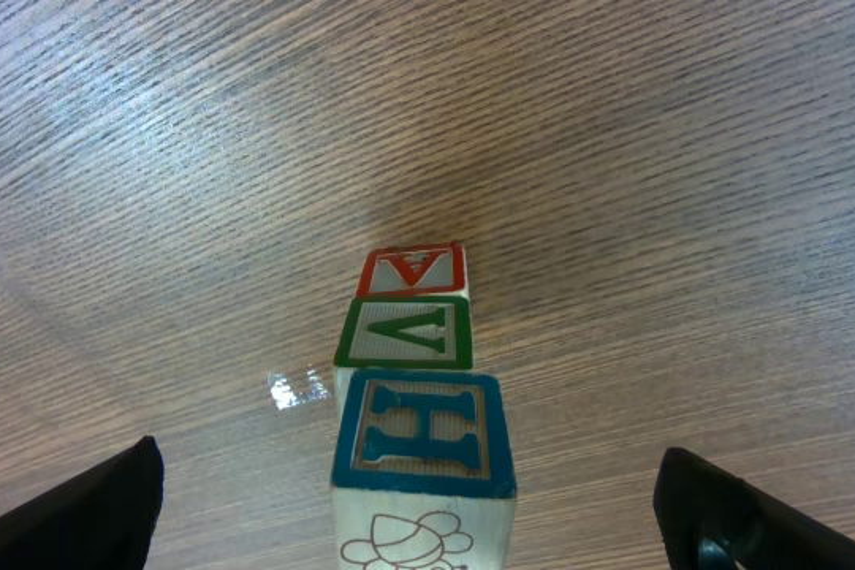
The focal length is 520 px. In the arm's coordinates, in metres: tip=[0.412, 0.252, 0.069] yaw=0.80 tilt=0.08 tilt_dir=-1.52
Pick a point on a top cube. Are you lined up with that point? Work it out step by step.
Top cube: at (421, 269)
Going straight down, the gripper lands at: (407, 472)
Error right in the picture ≈ 0.000 m
Error up in the picture ≈ 0.011 m
Picture right, in the arm's axes = (cos(yaw), sin(yaw)) = (cos(0.80), sin(0.80)) = (0.697, 0.717)
Picture up, in the arm's axes = (-sin(yaw), cos(yaw)) = (-0.717, 0.697)
Move = error right * picture right + error up * picture up = 0.000 * (0.697, 0.717) + 0.011 * (-0.717, 0.697) = (-0.008, 0.008) m
Target = tip + move = (0.412, 0.252) + (-0.008, 0.008) = (0.404, 0.260) m
Distance to move = sqrt((-0.008)^2 + 0.008^2) = 0.011 m
Lined up (within 0.02 m)? 0.011 < 0.02, so yes
